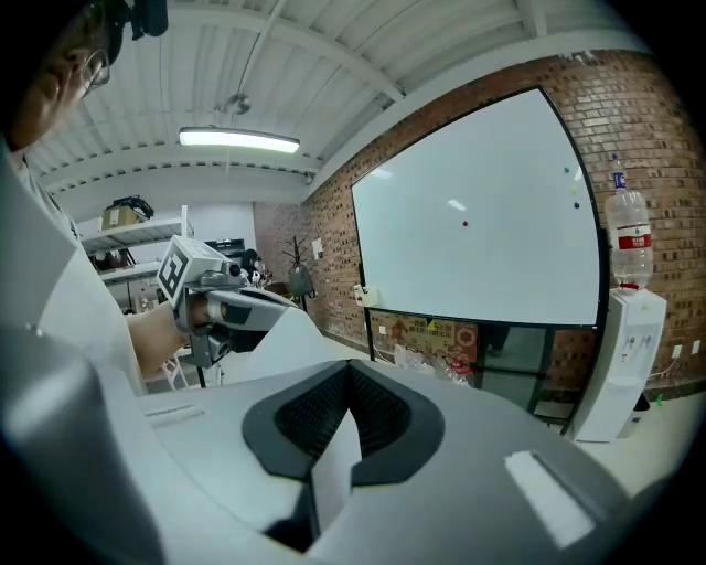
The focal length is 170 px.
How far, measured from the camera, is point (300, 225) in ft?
10.124

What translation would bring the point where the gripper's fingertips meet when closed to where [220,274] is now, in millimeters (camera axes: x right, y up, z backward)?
(-157, 60, -69)

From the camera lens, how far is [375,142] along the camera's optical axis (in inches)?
59.80

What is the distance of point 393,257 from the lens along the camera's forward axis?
924mm

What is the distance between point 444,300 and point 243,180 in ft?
9.776

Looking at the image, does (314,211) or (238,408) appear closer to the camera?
(238,408)

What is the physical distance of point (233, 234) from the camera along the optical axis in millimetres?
4374

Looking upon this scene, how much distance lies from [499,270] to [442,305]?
292 millimetres

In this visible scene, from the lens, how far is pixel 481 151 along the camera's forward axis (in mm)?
461

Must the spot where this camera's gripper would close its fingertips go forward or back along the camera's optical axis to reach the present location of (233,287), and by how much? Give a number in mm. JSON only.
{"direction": "forward", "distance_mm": 83}

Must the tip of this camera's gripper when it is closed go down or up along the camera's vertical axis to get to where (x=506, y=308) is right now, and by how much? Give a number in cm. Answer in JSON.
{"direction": "down", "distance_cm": 5.6}

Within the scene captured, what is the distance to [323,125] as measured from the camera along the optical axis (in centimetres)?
161.9

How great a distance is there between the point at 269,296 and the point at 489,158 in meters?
0.835

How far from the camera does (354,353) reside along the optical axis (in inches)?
85.39

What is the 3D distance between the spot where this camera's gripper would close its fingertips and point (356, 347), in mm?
2316

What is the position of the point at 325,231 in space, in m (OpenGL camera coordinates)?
(-0.400, 0.736, -2.452)

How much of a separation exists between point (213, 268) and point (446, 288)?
0.798 m

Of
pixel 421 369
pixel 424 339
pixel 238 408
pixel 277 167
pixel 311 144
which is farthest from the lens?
pixel 277 167

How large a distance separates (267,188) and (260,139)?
123.3cm

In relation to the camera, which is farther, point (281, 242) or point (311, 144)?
point (281, 242)

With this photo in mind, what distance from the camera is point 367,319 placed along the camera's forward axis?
1.195 m

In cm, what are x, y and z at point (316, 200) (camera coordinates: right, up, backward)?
(-59.5, 130.2, -254.9)

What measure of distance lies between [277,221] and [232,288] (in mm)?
4594

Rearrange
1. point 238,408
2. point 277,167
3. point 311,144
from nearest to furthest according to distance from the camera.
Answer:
point 238,408 → point 311,144 → point 277,167

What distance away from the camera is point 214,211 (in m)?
3.904

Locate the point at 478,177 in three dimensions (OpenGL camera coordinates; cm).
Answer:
(49.5, 40.4, -50.3)

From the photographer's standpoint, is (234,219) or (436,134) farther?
(234,219)
